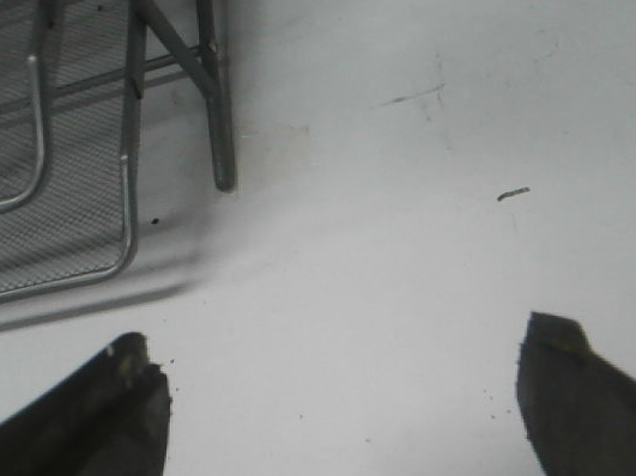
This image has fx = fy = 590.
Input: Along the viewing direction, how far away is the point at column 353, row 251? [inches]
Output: 11.8 inches or so.
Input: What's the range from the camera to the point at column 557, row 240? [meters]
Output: I'd estimate 0.266 meters.
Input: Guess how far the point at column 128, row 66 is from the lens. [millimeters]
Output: About 291 millimeters.
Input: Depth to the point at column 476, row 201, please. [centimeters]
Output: Roughly 28.6 centimeters from the viewpoint.
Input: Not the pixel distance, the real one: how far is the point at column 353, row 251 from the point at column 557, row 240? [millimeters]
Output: About 96 millimeters.
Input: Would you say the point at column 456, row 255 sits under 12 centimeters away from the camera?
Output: No.
